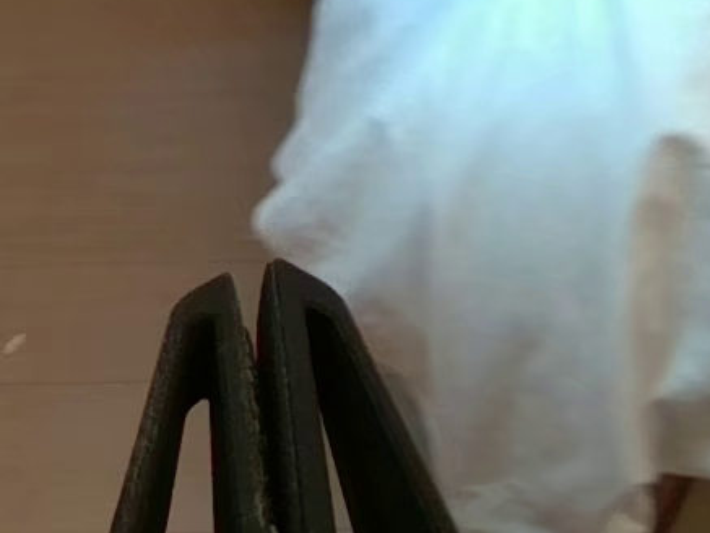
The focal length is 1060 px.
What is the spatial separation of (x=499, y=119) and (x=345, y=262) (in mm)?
145

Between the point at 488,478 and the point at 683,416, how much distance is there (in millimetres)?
133

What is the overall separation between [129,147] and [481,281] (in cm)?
88.3

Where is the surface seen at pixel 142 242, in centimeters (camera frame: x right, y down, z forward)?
(-25.6, -2.8, 124.7)

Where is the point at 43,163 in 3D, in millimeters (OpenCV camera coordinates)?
(-410, -137, 1355)

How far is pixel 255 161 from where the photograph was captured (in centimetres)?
139.5

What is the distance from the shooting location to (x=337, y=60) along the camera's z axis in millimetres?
766

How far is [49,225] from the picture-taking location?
4.111ft

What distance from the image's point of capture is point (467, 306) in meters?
0.626

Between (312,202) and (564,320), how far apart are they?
197 mm

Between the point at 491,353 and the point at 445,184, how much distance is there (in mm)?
100

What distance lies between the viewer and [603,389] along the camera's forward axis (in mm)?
581

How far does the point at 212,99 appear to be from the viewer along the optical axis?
4.955ft

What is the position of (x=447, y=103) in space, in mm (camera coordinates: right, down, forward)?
(49, -93, 637)

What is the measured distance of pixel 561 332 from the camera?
58.9 centimetres

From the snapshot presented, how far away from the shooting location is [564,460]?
0.617 metres

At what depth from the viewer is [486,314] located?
2.029 feet
